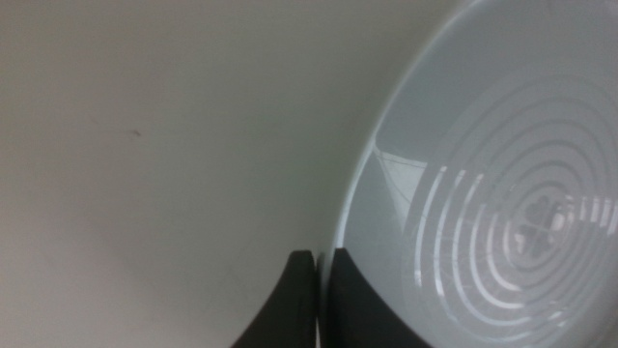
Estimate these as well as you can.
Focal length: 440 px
* **pixel (376,161) camera distance:** 4.9 inches
* **the grey bowl seen at (483,213) distance from viewpoint:** 5.3 inches
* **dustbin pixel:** dustbin not found
* **pixel (254,288) distance from viewpoint:** 6.5 inches
